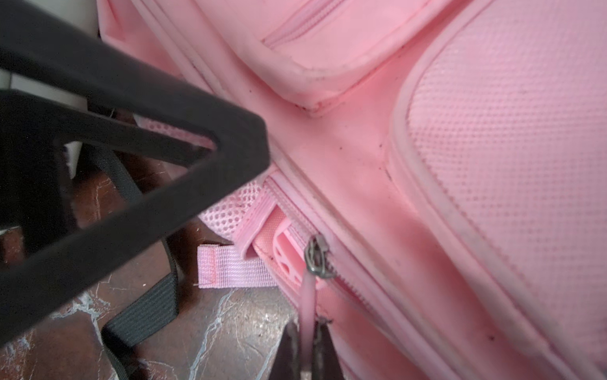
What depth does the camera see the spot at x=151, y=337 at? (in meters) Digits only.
0.196

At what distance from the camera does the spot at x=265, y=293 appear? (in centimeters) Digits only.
17.2

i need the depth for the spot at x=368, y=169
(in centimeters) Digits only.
8.8

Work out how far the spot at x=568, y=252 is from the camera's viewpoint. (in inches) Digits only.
2.6

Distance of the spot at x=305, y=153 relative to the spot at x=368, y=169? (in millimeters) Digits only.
22

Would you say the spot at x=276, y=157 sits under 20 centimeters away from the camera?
yes

